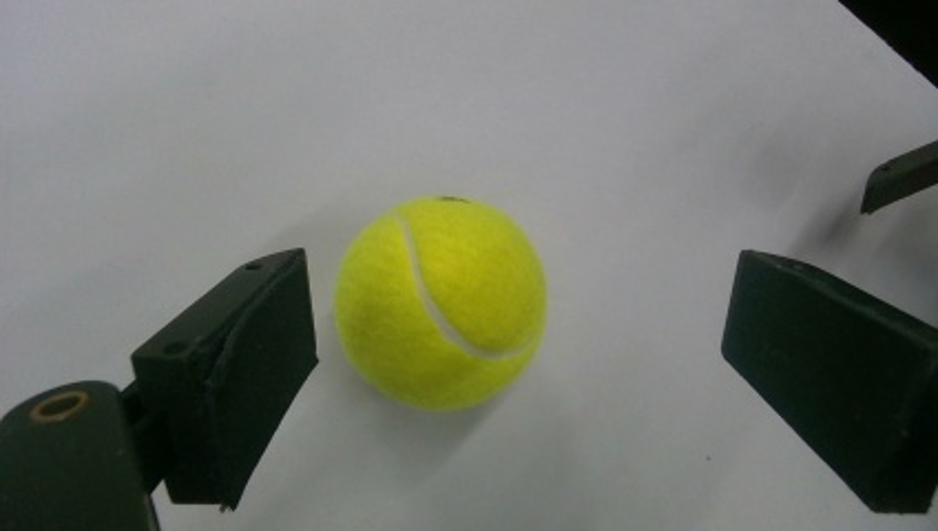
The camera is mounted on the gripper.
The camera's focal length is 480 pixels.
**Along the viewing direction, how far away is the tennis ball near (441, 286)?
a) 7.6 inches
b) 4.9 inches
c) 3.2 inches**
b

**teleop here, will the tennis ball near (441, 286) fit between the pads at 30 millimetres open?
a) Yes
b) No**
b

